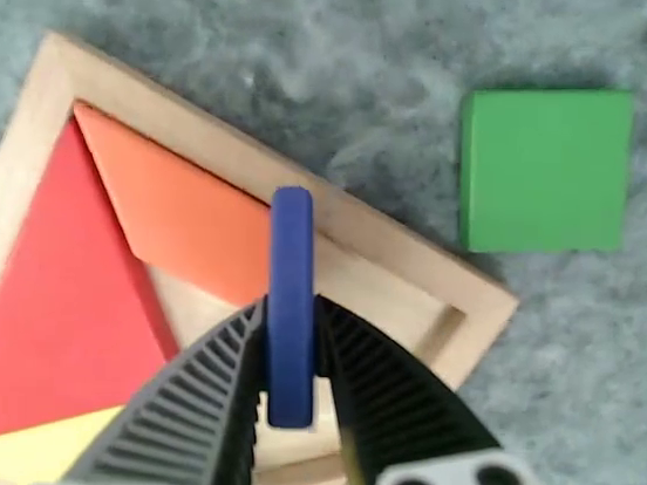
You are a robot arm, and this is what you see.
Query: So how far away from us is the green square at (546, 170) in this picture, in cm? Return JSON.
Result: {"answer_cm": 11.7}
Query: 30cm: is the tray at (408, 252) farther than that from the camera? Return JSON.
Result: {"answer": false}
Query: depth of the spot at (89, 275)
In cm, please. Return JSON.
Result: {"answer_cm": 12.5}
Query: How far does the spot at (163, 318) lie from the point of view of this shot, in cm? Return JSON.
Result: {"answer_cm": 13.3}
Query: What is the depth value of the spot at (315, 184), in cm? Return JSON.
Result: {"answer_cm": 12.0}
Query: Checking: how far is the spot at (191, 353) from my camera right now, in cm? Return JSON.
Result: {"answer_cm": 10.1}
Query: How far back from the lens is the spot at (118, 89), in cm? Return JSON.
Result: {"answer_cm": 11.3}
